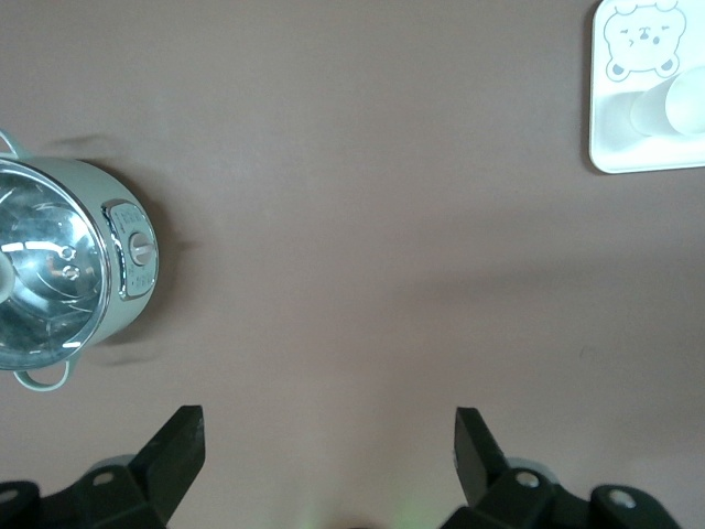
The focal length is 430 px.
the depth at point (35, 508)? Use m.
0.101
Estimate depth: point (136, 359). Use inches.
24.9
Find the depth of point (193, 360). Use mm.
633
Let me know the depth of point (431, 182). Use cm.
58.0
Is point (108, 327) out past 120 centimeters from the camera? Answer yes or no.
no
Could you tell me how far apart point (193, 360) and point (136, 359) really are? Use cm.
8.6
